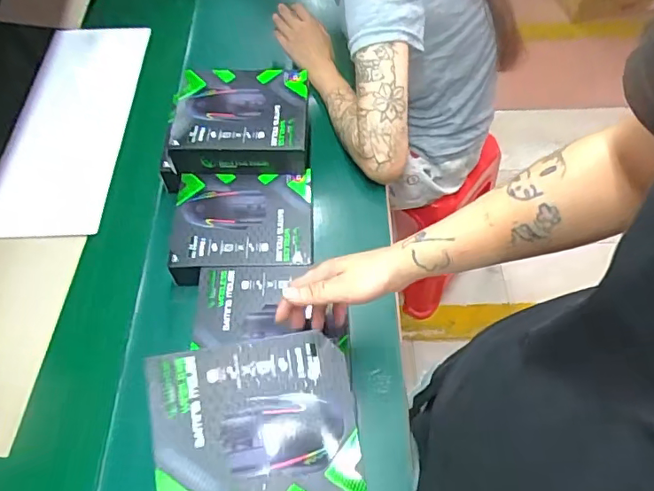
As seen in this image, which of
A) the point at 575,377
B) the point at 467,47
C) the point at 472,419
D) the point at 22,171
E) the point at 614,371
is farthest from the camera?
the point at 22,171

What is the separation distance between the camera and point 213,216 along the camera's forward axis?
671 mm

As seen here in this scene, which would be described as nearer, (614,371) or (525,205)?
(614,371)

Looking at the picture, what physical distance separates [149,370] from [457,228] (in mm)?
310

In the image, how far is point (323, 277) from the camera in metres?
0.496

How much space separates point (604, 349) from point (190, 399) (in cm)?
34.1

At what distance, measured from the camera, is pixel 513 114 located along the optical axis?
173.3cm

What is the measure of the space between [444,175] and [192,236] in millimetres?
562

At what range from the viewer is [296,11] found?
838 millimetres

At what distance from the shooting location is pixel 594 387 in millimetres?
266

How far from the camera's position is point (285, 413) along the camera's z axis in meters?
0.465

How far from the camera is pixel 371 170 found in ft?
2.391

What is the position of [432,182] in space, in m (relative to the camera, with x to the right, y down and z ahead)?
(0.212, -0.127, 1.020)

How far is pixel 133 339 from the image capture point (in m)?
0.636

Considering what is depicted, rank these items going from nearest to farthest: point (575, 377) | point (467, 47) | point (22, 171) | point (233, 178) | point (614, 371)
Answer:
point (614, 371) < point (575, 377) < point (233, 178) < point (467, 47) < point (22, 171)

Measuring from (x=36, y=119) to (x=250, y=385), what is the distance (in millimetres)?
863

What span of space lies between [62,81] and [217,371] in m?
0.811

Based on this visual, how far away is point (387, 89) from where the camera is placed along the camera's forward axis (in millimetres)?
711

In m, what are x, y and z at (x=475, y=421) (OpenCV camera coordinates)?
(0.110, 0.130, 0.377)

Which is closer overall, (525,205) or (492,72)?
(525,205)

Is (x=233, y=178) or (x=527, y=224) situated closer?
(x=527, y=224)

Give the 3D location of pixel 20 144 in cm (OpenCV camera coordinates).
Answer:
(-63.3, -21.0, 105.1)

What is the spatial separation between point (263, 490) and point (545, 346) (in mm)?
281
